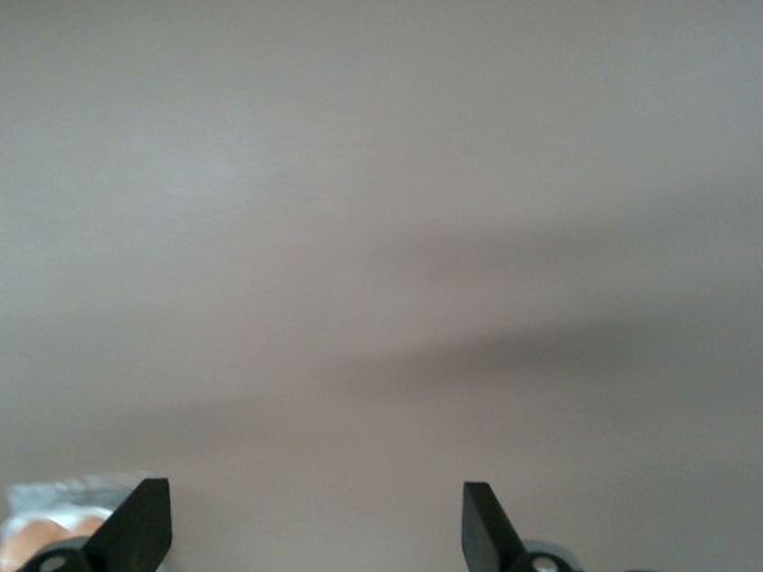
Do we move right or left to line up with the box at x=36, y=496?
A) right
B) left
B)

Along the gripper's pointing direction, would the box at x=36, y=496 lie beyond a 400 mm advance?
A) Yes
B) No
B)

